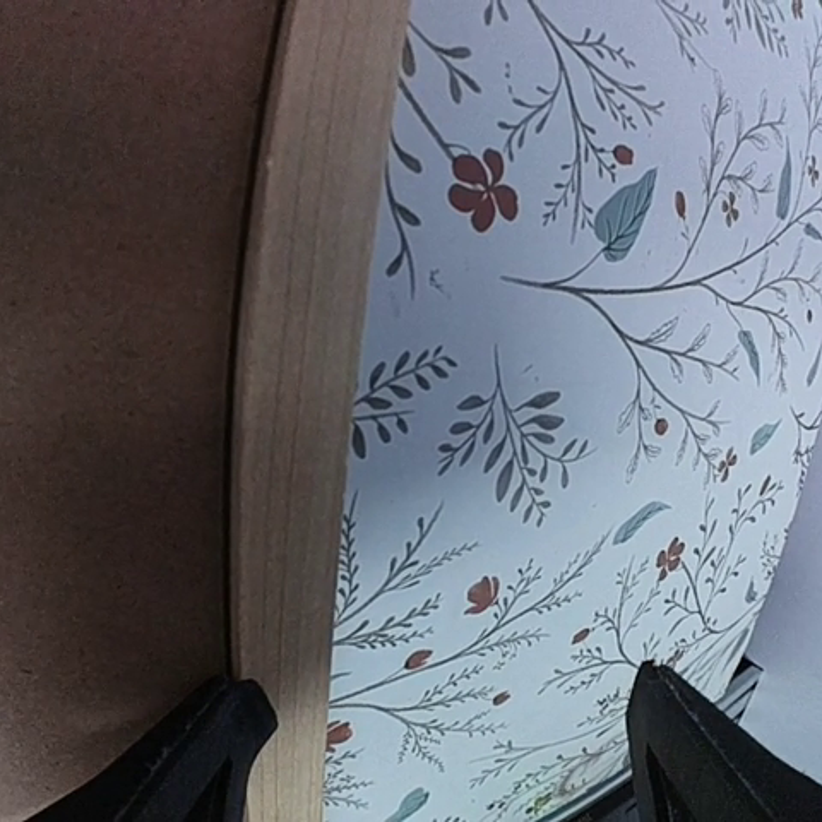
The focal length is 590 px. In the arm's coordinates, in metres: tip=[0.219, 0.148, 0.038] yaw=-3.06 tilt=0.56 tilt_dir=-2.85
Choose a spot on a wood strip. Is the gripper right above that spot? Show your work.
Wood strip: at (334, 76)
Going straight down, the gripper lands at: (338, 590)
Error right in the image ≈ -0.004 m
Error up in the image ≈ 0.101 m
Image right, in the arm's axes = (cos(yaw), sin(yaw)) = (cos(-3.06), sin(-3.06)) = (-0.997, -0.082)
Image up, in the arm's axes = (-sin(yaw), cos(yaw)) = (0.082, -0.997)
Move = error right × image right + error up × image up = -0.004 × (-0.997, -0.082) + 0.101 × (0.082, -0.997) = (0.012, -0.100) m
Target = tip + move = (0.219, 0.148) + (0.012, -0.100) = (0.231, 0.048) m
Length of the move = √(0.012² + (-0.100)²) = 0.101 m
Lined up (within 0.02 m)? 0.101 ≥ 0.02, so no
